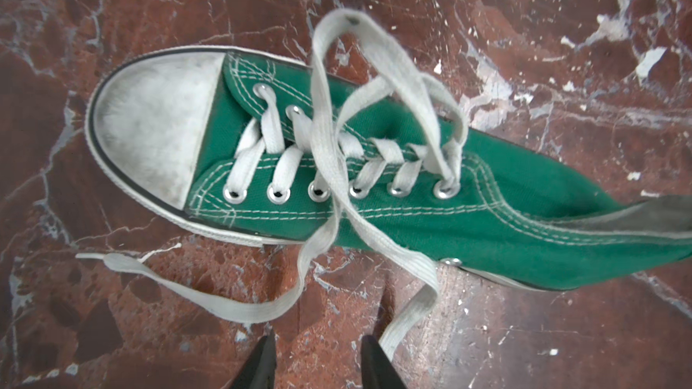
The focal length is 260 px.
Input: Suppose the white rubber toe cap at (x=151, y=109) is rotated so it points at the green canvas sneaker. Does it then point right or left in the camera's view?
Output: right
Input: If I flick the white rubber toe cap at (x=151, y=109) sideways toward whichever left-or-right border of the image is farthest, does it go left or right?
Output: right
